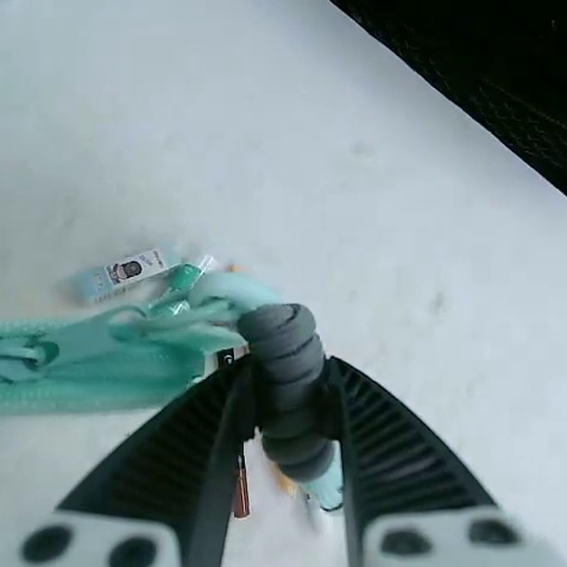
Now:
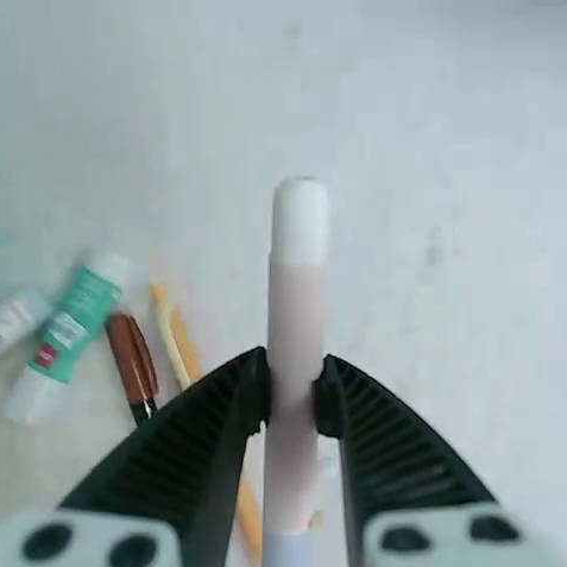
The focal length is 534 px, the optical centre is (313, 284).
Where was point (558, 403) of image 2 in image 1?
[508, 411]
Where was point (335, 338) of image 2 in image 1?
[355, 327]
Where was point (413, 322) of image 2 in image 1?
[411, 329]
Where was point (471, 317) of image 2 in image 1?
[452, 335]
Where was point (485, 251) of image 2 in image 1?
[466, 290]
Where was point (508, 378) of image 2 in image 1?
[474, 384]
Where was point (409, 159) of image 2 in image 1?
[422, 217]
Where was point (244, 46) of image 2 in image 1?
[323, 121]
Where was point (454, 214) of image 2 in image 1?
[448, 260]
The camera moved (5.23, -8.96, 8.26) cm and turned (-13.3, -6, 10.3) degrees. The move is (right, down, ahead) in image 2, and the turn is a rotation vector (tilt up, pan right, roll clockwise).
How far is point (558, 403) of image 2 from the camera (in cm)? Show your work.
Same point in image 1: (508, 411)
Lens distortion: small
Without the rotation = (508, 411) rotated by (13.3, 6, -10.3) degrees = (578, 246)
Shift in y = 246 - 403 = -157 px
Pixels from centre = 246 - 284 = -38 px
Depth = (focal length × move down - pixels from centre × move ahead) / shift = (534 × (-8.96) - (-38) × 8.26) / (-157) = (-4784.64 - (-313.88)) / (-157) = -4470.76 / (-157) = 28.5 cm
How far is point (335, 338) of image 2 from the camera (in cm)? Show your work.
Same point in image 1: (355, 327)
Lens distortion: small
Without the rotation = (355, 327) rotated by (13.3, 6, -10.3) degrees = (409, 189)
Shift in y = 189 - 338 = -149 px
Pixels from centre = 189 - 284 = -95 px
Depth = (focal length × move down - pixels from centre × move ahead) / shift = (534 × (-8.96) - (-95) × 8.26) / (-149) = (-4784.64 - (-784.7)) / (-149) = -3999.94 / (-149) = 26.8 cm
